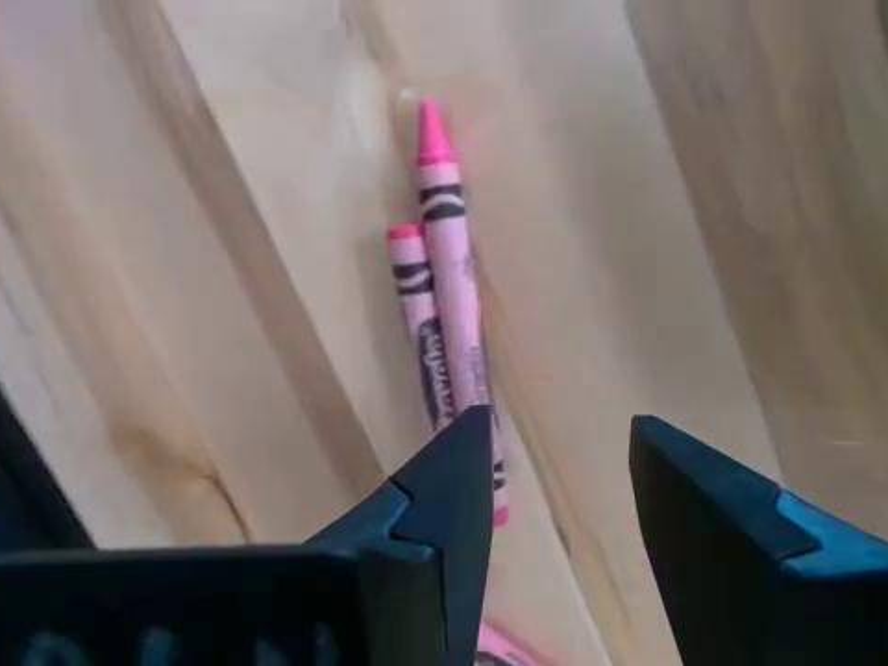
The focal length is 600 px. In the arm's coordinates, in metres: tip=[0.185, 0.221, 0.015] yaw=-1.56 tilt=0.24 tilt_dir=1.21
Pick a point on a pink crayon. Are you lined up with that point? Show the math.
Pink crayon: at (441, 185)
Spot straight below the gripper: (595, 385)
Offset right in the image: about -0.033 m
Offset up in the image: about 0.043 m
Image right, in the arm's axes = (cos(yaw), sin(yaw)) = (cos(-1.56), sin(-1.56)) = (0.011, -1.000)
Image up, in the arm's axes = (-sin(yaw), cos(yaw)) = (1.000, 0.011)
Move = offset right * image right + offset up * image up = -0.033 * (0.011, -1.000) + 0.043 * (1.000, 0.011) = (0.043, 0.033) m
Target = tip + move = (0.185, 0.221) + (0.043, 0.033) = (0.228, 0.254) m
Length of the move = sqrt(0.043^2 + 0.033^2) = 0.054 m
Lined up (within 0.02 m)? 0.054 >= 0.02, so no
